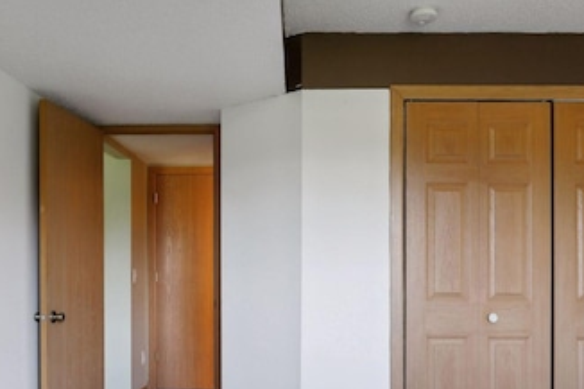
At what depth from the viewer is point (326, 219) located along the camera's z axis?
2.54m

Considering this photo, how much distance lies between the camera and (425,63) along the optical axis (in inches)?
103

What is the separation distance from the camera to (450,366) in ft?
7.94

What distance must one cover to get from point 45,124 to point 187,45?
970 mm

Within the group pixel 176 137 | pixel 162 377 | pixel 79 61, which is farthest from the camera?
pixel 162 377

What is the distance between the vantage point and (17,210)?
8.12 ft

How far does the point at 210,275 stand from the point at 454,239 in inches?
107

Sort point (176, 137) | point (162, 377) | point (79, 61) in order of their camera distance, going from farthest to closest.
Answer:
point (162, 377) > point (176, 137) > point (79, 61)

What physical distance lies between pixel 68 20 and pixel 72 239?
4.21 feet

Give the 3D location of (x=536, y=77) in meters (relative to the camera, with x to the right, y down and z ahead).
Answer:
(1.22, -0.56, 2.60)

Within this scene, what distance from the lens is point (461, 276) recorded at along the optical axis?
248 cm

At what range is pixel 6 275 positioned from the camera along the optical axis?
2334 millimetres

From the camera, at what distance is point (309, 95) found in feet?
8.60

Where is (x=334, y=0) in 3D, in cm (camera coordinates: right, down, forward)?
(18, -82, 233)

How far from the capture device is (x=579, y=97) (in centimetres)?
258

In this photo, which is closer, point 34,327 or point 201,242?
point 34,327

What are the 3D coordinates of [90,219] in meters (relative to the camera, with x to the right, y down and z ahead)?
(-1.20, 0.16, 3.01)

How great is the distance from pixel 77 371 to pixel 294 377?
124cm

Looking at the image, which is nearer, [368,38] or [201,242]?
[368,38]

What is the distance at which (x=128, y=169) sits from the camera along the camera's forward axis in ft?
14.3

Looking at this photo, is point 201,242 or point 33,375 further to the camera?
point 201,242

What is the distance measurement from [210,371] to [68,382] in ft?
6.76

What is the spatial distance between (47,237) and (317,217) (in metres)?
1.36
